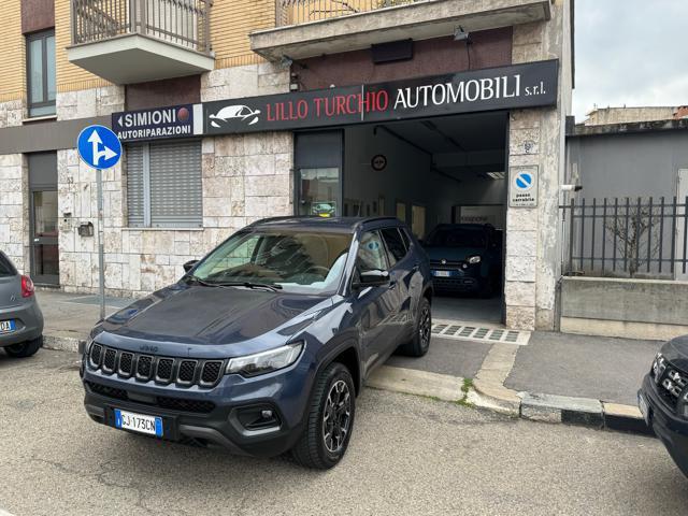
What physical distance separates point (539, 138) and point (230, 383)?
6099 mm

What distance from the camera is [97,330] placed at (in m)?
3.61

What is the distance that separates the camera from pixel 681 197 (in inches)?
370

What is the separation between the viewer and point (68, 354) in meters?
6.83

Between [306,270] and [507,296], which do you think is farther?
[507,296]

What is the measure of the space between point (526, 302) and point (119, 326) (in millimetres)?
5841

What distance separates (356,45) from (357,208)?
459 centimetres

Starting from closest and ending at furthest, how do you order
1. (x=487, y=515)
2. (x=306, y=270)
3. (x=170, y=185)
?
(x=487, y=515)
(x=306, y=270)
(x=170, y=185)

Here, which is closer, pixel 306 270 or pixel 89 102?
pixel 306 270

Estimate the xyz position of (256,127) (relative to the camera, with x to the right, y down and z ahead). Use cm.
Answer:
(-154, -229, 914)

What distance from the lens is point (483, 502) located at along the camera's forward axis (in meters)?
3.21

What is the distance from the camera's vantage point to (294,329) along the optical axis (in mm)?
3320

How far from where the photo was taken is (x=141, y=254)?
10477 mm

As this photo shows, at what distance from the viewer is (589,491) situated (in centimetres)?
335

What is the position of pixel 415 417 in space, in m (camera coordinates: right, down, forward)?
(0.63, 1.41, 4.60)

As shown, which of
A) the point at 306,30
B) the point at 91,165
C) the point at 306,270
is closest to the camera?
the point at 306,270

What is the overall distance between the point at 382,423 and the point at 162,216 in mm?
7618

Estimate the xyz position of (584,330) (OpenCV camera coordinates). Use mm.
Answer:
(3391, 1024, 7355)

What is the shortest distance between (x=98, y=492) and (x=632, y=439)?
398 cm

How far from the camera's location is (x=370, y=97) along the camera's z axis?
323 inches

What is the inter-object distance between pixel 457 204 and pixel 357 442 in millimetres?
19810

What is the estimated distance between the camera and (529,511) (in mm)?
3117

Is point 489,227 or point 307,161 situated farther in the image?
point 489,227
